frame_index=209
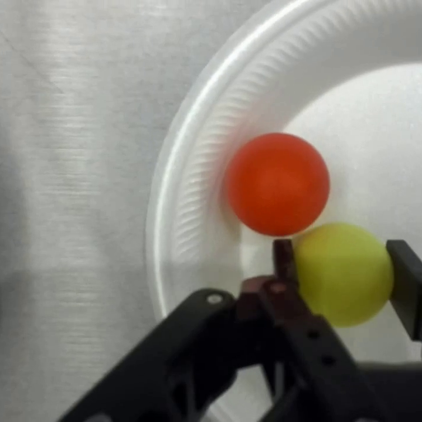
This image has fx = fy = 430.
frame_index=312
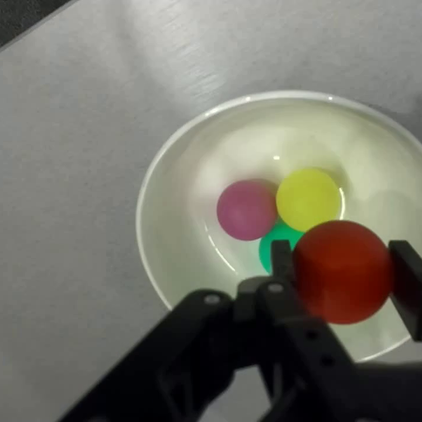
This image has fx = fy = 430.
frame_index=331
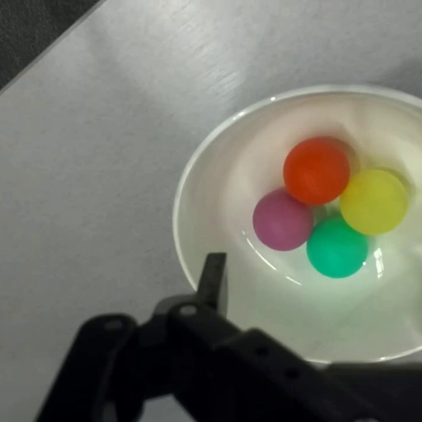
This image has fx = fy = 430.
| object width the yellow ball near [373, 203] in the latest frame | 3.8 centimeters. |
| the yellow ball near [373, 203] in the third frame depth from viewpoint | 25.5 centimeters. |
